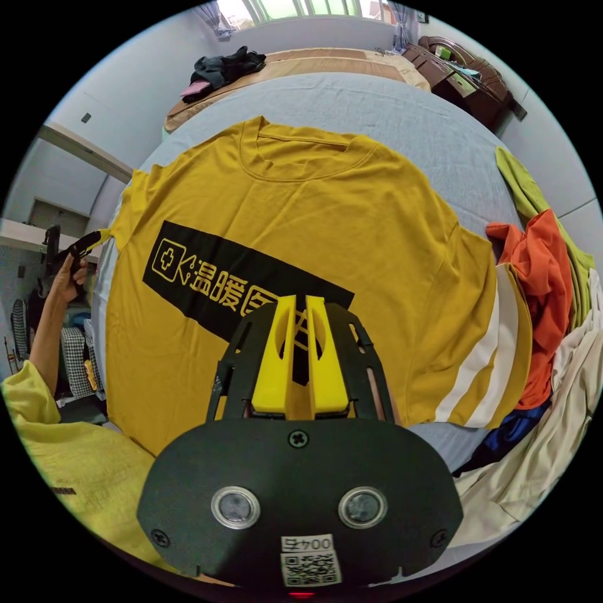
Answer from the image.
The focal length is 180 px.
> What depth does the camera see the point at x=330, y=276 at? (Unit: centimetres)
Depth: 17.2 cm.
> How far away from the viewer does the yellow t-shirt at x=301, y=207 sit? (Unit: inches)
About 7.0 in from the camera.
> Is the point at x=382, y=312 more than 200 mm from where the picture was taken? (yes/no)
No.
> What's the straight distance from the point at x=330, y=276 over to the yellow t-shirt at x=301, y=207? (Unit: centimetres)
I'd say 8.5 cm.
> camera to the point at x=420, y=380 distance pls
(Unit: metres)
The depth is 0.152 m.
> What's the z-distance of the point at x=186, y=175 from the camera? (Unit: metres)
The point at x=186, y=175 sits about 0.214 m away.
